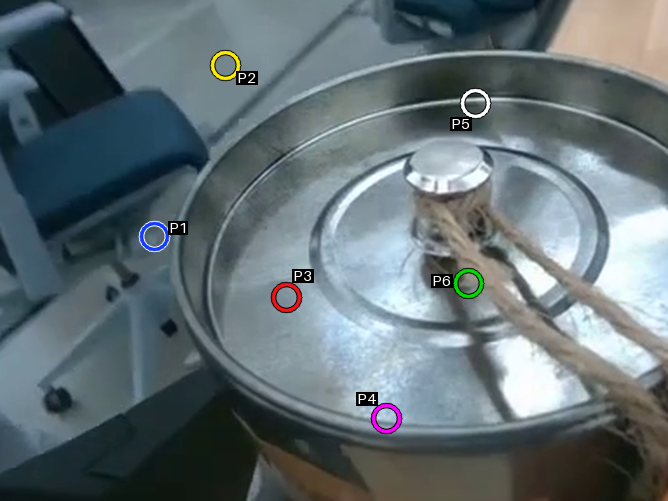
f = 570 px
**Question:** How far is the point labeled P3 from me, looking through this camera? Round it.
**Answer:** 4 inches.

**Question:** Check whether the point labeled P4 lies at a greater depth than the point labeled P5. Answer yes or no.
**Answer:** No

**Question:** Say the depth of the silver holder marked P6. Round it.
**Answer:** About 4 inches.

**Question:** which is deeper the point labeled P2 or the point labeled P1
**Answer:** I think the point labeled P2.

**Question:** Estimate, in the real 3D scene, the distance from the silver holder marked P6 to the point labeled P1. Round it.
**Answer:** About 45 inches apart.

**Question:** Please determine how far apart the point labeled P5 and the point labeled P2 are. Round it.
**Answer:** Best guess: 124 inches.

